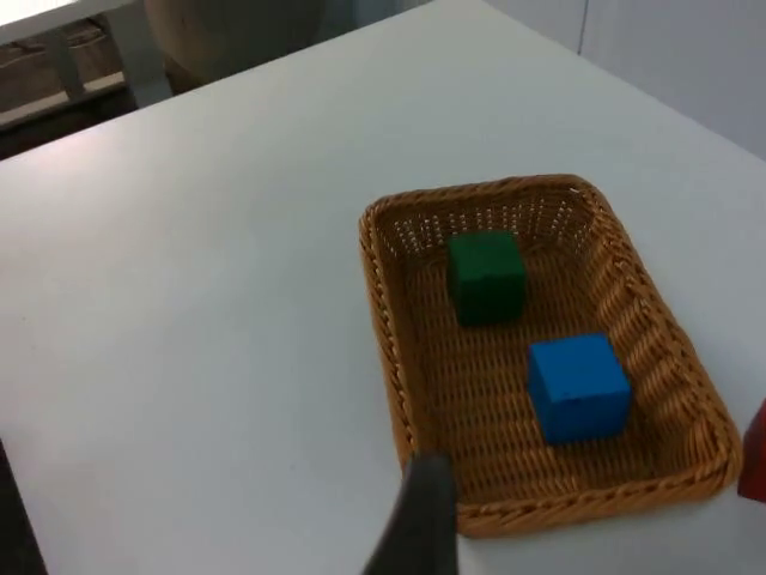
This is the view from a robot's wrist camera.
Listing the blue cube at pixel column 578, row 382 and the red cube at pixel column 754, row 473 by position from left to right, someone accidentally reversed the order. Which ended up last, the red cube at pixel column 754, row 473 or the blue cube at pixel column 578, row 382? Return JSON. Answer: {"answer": "the blue cube"}
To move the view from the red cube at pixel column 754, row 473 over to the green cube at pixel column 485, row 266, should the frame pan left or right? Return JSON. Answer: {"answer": "left"}
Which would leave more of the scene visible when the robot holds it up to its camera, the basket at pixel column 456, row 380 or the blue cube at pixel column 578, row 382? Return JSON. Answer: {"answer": "the blue cube"}
